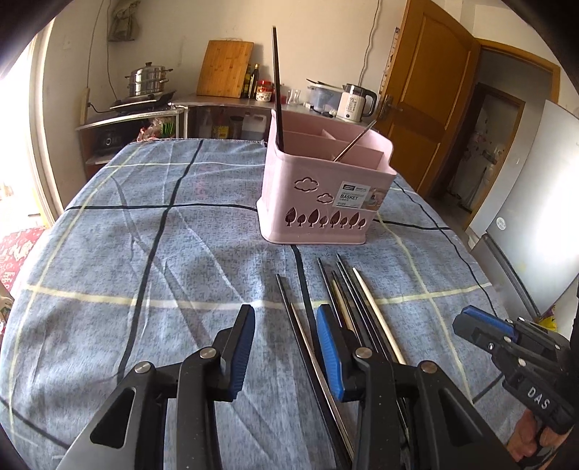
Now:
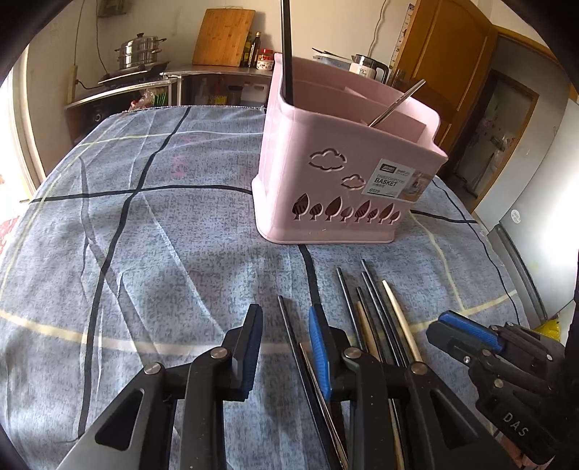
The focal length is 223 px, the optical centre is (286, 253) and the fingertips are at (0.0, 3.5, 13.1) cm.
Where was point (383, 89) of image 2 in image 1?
[352, 128]
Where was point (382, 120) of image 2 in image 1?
[345, 154]
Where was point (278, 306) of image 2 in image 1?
[276, 280]
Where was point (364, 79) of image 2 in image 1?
[338, 122]
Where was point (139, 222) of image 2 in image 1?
[175, 228]
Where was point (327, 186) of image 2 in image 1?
[308, 202]
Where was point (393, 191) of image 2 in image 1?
[356, 203]
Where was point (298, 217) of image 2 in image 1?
[290, 224]
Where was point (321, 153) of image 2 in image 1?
[301, 180]
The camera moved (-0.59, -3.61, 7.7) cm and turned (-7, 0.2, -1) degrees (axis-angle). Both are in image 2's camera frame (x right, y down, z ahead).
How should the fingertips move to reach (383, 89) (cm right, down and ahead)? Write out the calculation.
In image 1: (352, 128)
Lens distortion: too large to triangulate
Depth by eye ≈ 16.6 cm
Right of the camera ≈ 9.9 cm
Down from the camera ≈ -16.9 cm
From the fingertips = (right, down, depth) - fingertips = (9.9, -16.9, 16.6) - (0.0, 3.5, 13.1) = (9.9, -20.4, 3.5) cm
Is that point where the fingertips would close? no
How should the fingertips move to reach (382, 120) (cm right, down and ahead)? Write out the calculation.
In image 1: (345, 154)
Lens distortion: too large to triangulate
Depth by eye ≈ 13.7 cm
Right of the camera ≈ 7.3 cm
Down from the camera ≈ -10.2 cm
From the fingertips = (right, down, depth) - fingertips = (7.3, -10.2, 13.7) - (0.0, 3.5, 13.1) = (7.3, -13.7, 0.6) cm
Is that point where the fingertips would close? no
